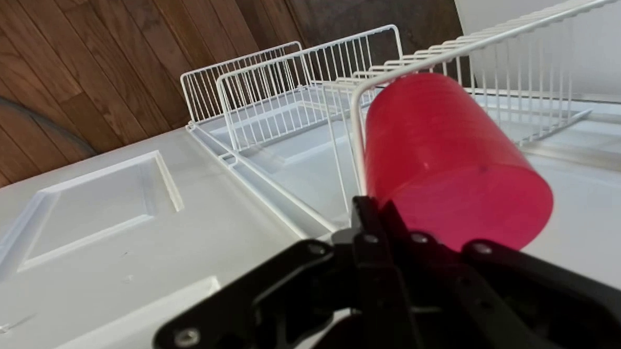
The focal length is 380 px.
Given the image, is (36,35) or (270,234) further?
(36,35)

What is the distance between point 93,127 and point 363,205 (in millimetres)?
895

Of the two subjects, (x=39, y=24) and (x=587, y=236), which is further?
(x=39, y=24)

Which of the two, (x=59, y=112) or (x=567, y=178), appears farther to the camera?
(x=59, y=112)

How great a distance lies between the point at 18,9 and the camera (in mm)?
766

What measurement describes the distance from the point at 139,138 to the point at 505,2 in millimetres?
1014

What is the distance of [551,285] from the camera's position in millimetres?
104

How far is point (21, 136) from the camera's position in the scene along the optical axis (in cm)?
82.3

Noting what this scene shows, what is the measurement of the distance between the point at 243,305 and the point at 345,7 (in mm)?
1083

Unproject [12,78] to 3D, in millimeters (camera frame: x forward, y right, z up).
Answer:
(790, -619, 200)

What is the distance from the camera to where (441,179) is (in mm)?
151

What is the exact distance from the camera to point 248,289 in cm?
10.1

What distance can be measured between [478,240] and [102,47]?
93.3 cm

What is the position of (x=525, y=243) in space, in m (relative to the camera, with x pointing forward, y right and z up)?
(0.173, 0.096, -0.031)

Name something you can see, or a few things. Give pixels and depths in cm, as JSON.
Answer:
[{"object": "pink cup", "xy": [448, 154], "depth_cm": 15.3}]

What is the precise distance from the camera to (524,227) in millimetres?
169

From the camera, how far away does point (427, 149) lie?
0.158 m

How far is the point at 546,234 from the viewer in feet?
0.892
